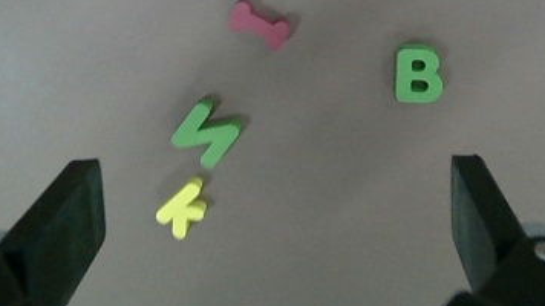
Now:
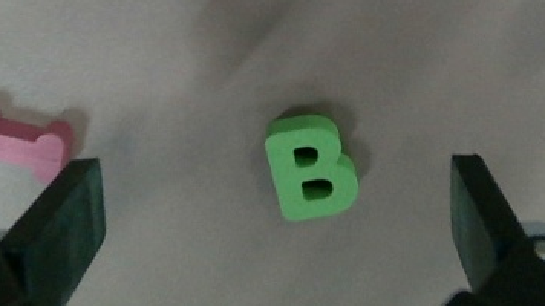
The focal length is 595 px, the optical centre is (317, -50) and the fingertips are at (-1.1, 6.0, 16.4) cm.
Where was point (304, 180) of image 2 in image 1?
[413, 79]
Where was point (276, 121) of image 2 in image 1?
[403, 44]
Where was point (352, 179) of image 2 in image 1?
[440, 84]
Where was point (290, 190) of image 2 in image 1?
[404, 84]
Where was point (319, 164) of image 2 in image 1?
[424, 71]
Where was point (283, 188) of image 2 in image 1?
[400, 82]
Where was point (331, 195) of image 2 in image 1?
[426, 90]
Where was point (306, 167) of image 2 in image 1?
[417, 72]
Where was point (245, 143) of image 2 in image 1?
[383, 52]
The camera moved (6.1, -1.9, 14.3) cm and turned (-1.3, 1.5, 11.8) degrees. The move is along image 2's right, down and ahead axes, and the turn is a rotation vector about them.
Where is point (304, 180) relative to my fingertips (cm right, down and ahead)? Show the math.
Same point in image 1: (413, 79)
Lens distortion: small
Corrected for the turn = (413, 79) rotated by (1.3, -1.5, -11.8) degrees = (420, 44)
Shift in y = 44 - 180 = -136 px
Pixels from centre = 44 - (-50) = 94 px
Depth = (focal length * move down - pixels from centre * move ahead) / shift = (595 * (-1.9) - 94 * 14.3) / (-136) = (-1130.5 - 1344.2) / (-136) = -2474.7 / (-136) = 18.2 cm
Right of the camera = (x - centre x) * depth / focal length = (304 - 317) * 18.2 / 595 = -0.4 cm
Down from the camera = (y - centre y) * depth / focal length = (180 - (-50)) * 18.2 / 595 = 7.0 cm
Offset = (right, down, depth) - fingertips = (-0.4, 7.0, 18.2) - (-1.1, 6.0, 16.4) = (0.7, 1.0, 1.8) cm
Between the fingers? no
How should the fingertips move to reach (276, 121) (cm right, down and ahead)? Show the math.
Same point in image 1: (403, 44)
Lens distortion: small
Corrected for the turn = (403, 44) rotated by (1.3, -1.5, -11.8) degrees = (403, 12)
Shift in x = 403 - 276 = 127 px
Pixels from centre = 403 - 317 = 86 px
Depth = (focal length * move right - pixels from centre * move ahead) / shift = (595 * 6.1 - 86 * 14.3) / 127 = (3629.5 - 1229.8) / 127 = 2399.7 / 127 = 18.9 cm
Right of the camera = (x - centre x) * depth / focal length = (276 - 317) * 18.9 / 595 = -1.3 cm
Down from the camera = (y - centre y) * depth / focal length = (121 - (-50)) * 18.9 / 595 = 5.4 cm
Offset = (right, down, depth) - fingertips = (-1.3, 5.4, 18.9) - (-1.1, 6.0, 16.4) = (-0.2, -0.6, 2.5) cm
Between the fingers? no
